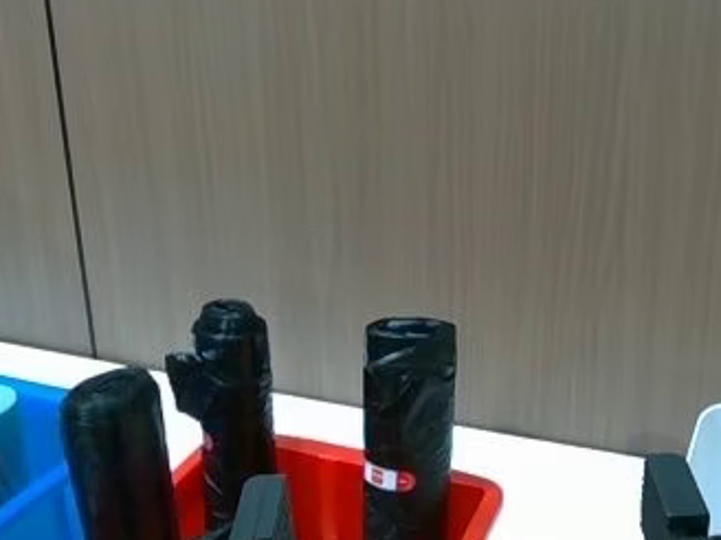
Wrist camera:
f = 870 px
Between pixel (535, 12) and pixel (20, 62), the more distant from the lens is pixel (20, 62).
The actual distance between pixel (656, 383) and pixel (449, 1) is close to 296mm.
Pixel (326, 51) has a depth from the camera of 595mm.
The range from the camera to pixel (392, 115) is 593mm.
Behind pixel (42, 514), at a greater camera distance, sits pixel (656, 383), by 102mm.
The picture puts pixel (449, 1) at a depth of 546mm.
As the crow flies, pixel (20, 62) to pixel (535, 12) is 414mm.
